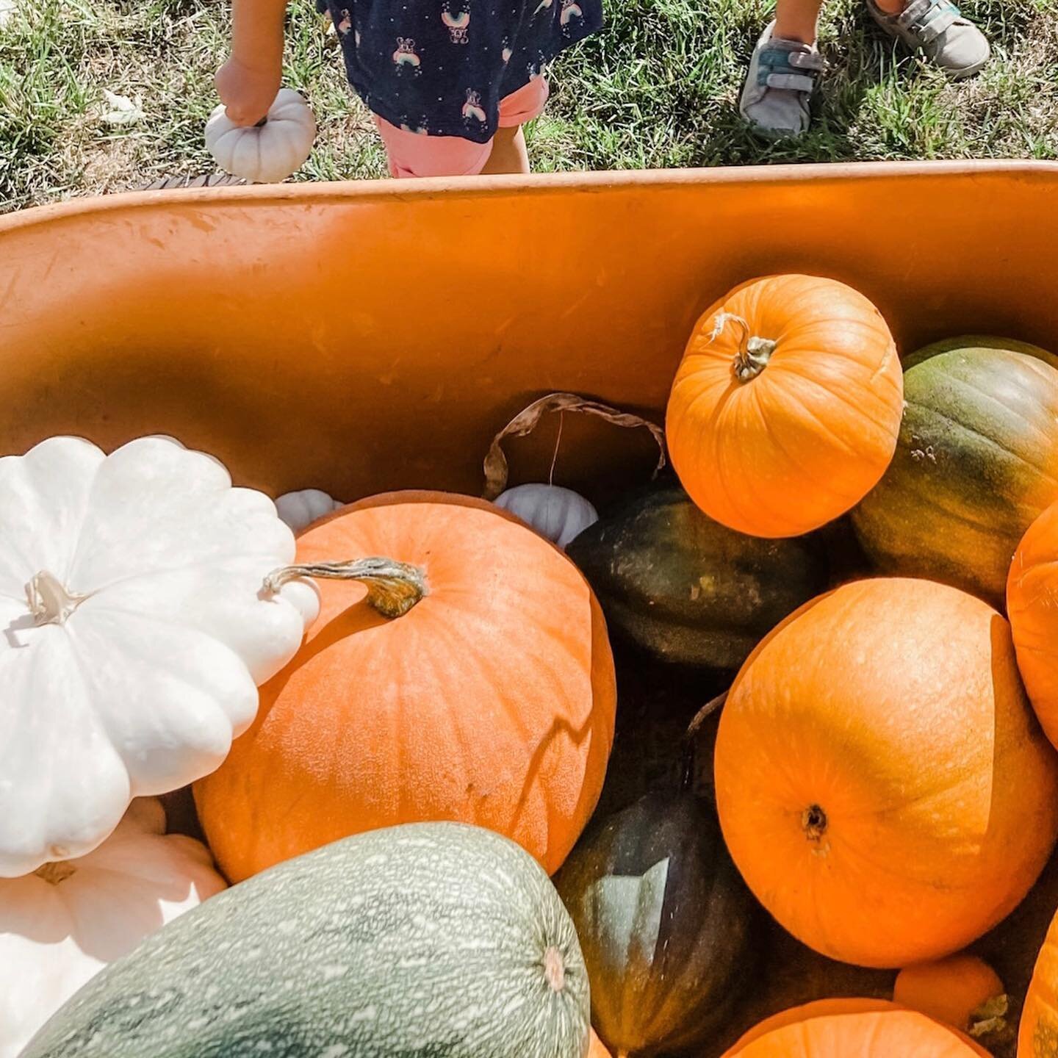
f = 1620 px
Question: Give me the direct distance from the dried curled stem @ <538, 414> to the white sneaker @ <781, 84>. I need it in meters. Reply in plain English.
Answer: Taking depth into account, the dried curled stem @ <538, 414> and the white sneaker @ <781, 84> are 0.580 meters apart.

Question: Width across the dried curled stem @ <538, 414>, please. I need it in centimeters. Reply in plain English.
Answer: The span of the dried curled stem @ <538, 414> from edge to edge is 11.4 centimeters.

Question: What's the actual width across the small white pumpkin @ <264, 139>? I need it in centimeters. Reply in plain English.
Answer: The true width of the small white pumpkin @ <264, 139> is 8.8 centimeters.

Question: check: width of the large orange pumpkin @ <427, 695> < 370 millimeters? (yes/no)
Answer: yes

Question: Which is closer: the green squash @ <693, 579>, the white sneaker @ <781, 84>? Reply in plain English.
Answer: Between the green squash @ <693, 579> and the white sneaker @ <781, 84>, the one that comes first in depth is the green squash.

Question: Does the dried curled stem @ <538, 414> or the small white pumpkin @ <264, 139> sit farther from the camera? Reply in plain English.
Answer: Between the dried curled stem @ <538, 414> and the small white pumpkin @ <264, 139>, the more distant from the lens is the small white pumpkin.

